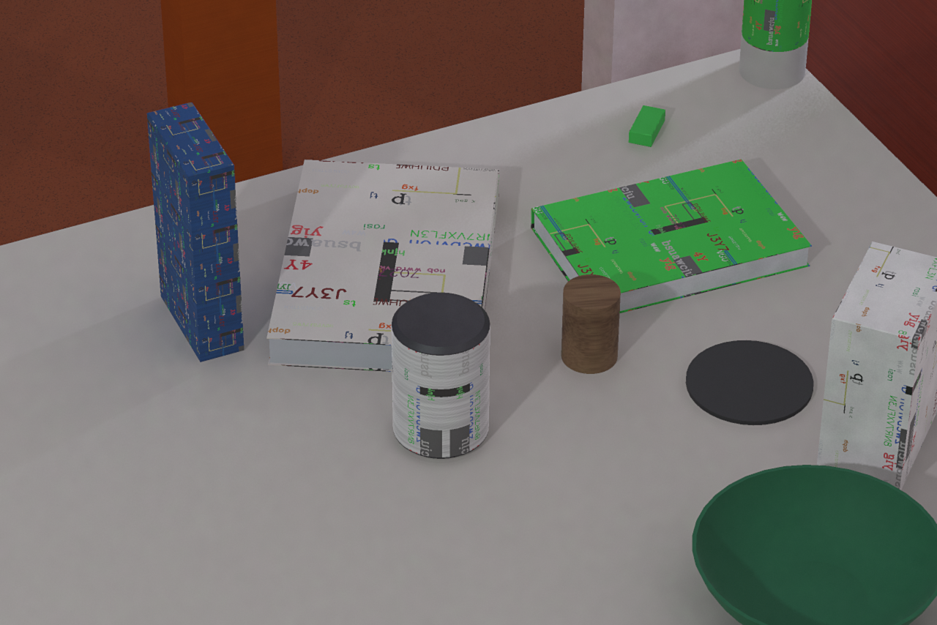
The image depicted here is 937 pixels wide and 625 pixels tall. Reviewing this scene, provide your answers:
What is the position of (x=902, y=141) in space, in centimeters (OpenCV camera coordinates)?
(53.7, -21.1, 363.8)

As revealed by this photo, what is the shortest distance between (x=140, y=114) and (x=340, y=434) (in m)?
1.848

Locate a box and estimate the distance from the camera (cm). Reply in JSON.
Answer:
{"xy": [196, 230], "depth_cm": 226.1}

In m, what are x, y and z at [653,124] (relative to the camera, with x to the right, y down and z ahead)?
(0.162, -0.165, 2.582)

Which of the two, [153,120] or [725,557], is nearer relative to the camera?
[725,557]

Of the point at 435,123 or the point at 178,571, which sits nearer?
the point at 178,571

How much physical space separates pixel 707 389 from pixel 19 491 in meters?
0.539

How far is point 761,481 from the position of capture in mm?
2162

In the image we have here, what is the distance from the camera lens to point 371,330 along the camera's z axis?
2.329m

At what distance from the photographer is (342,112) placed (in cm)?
405.6

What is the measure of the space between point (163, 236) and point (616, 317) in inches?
14.43

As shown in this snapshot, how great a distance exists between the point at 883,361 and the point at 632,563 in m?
0.236

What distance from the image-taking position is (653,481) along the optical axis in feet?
7.321

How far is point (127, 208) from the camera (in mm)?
3877

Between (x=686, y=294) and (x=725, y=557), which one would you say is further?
(x=686, y=294)

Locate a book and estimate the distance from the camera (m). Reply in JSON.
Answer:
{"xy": [376, 256], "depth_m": 2.405}

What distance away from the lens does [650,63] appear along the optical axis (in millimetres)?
3736

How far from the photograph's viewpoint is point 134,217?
2.492m

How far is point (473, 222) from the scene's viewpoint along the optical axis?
244.3cm
